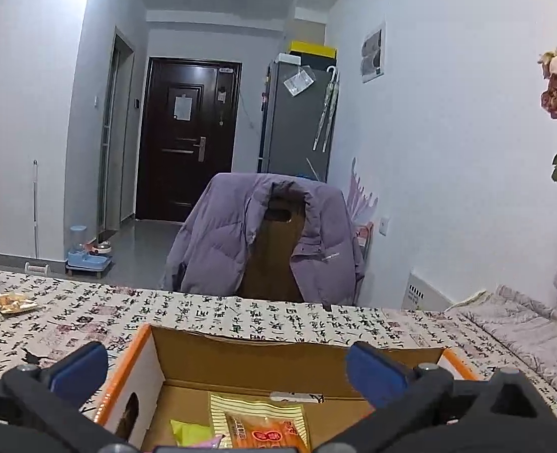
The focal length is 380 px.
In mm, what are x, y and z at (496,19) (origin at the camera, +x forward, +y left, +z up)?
(1025, -799, 736)

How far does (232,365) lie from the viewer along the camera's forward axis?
36.3cm

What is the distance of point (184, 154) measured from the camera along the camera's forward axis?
180.60 inches

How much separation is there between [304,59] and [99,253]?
2.354 meters

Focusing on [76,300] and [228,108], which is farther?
[228,108]

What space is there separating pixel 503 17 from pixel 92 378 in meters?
1.455

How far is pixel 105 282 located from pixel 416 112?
2.226 m

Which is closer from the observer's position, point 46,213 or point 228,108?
point 46,213

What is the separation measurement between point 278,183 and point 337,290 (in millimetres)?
388

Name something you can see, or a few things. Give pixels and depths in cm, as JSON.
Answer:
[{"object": "cardboard box", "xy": [151, 370], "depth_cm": 32.4}]

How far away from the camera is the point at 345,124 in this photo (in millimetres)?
2756

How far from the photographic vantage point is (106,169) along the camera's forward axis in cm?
346.1

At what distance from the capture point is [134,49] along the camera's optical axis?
3675 millimetres

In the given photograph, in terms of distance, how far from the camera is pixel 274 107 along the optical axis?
2981mm

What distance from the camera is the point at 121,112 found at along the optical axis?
368.4 centimetres

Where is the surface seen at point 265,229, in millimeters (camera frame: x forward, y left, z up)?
(1200, 42, -10)

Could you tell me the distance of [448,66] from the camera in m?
1.378

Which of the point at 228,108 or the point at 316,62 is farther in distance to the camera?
the point at 228,108
